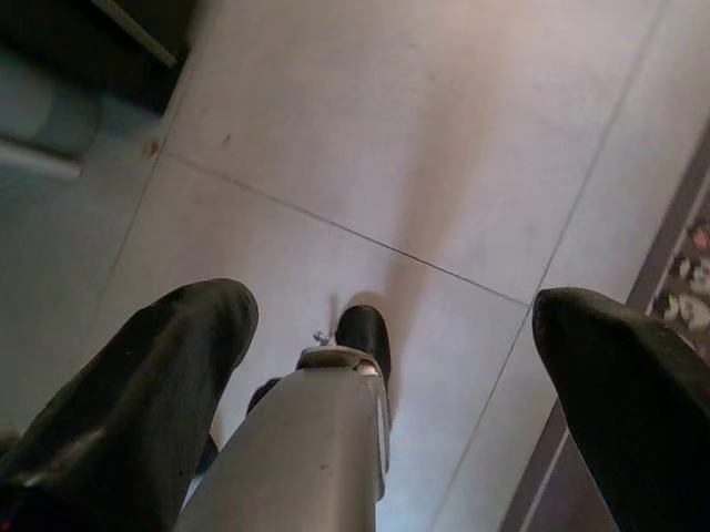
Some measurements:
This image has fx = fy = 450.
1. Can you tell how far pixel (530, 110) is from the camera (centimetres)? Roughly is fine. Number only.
60
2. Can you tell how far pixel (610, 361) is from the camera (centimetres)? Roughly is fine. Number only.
7
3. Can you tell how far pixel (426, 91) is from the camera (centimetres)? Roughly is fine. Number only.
61
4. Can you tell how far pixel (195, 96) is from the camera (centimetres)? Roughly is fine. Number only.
65
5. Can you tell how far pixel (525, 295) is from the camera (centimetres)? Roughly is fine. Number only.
61
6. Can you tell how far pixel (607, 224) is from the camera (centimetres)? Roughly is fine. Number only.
60
